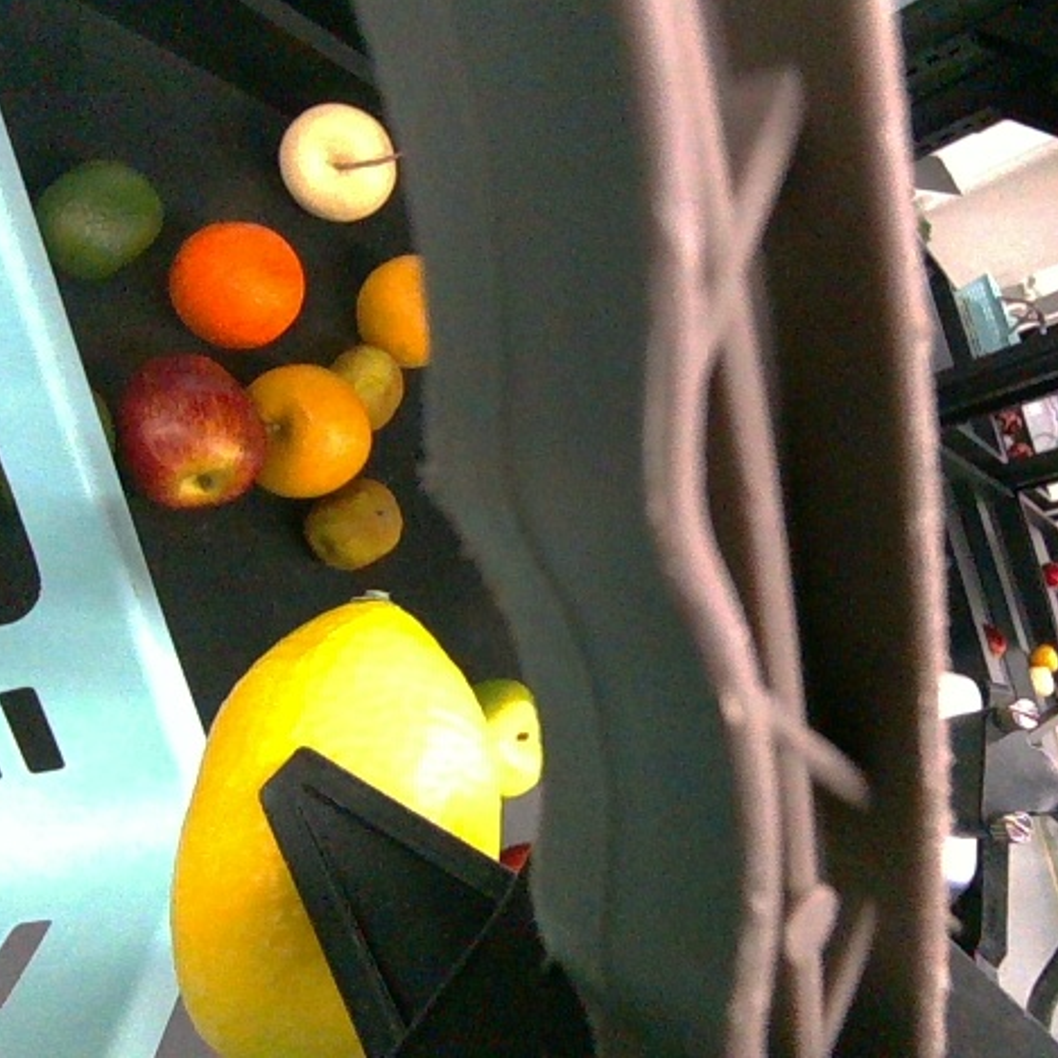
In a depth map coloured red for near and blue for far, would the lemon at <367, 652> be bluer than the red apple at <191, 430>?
no
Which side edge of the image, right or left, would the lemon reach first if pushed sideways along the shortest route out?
left
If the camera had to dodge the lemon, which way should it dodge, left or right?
right
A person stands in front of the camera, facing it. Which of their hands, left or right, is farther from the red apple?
left
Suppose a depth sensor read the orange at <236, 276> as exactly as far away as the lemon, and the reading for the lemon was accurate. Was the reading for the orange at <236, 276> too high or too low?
too low
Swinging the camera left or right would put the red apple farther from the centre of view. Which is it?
right
